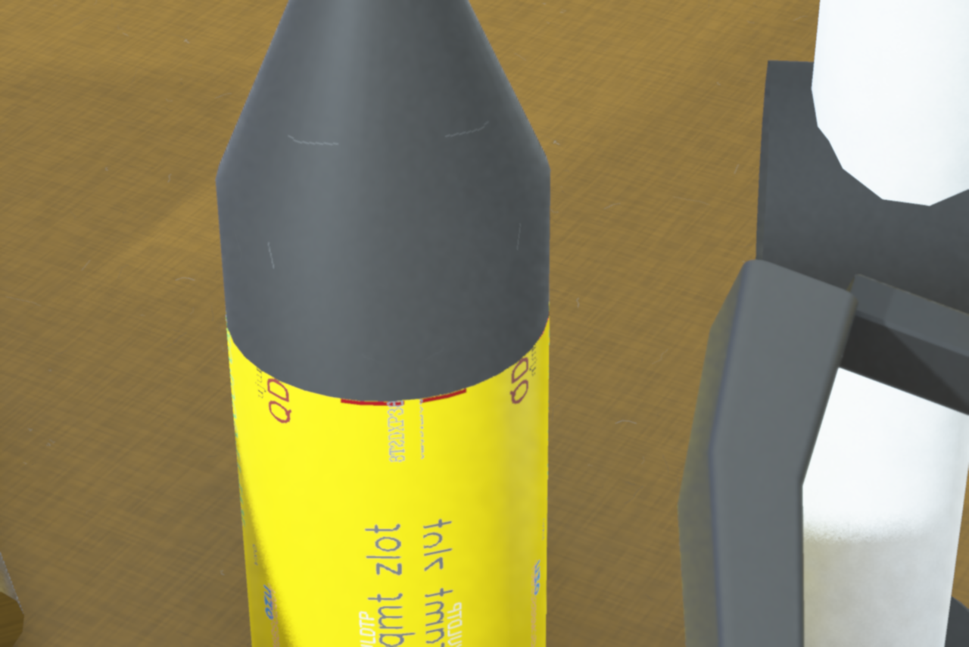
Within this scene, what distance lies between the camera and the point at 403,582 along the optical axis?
1.856ft

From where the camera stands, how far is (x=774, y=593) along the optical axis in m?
0.288

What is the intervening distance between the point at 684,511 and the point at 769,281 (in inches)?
1.23

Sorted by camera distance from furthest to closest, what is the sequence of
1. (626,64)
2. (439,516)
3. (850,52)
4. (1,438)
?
(626,64) → (1,438) → (439,516) → (850,52)

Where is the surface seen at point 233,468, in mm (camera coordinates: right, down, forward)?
(-79, 46, 762)

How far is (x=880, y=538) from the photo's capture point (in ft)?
1.933

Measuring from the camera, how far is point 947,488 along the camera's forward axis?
0.588m

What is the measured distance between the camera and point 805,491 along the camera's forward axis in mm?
593

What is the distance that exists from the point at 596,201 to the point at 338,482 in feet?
1.189

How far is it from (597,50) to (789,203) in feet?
1.541

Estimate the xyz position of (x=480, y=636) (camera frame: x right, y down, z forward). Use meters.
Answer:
(-0.001, 0.075, 0.583)

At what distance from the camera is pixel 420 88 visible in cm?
51.1

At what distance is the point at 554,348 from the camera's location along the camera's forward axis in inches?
32.16

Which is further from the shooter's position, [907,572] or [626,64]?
[626,64]

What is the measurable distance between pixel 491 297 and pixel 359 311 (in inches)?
1.19

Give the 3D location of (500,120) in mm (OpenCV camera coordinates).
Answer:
(3, -44, 526)

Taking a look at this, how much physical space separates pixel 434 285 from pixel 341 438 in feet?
0.150

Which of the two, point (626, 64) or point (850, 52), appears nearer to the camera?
point (850, 52)

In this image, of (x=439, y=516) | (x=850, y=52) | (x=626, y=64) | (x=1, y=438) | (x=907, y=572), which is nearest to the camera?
(x=850, y=52)

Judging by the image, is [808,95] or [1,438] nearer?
[808,95]

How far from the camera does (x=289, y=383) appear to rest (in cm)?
54.1

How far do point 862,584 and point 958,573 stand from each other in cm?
12.9

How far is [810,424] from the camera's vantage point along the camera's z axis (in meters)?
0.298
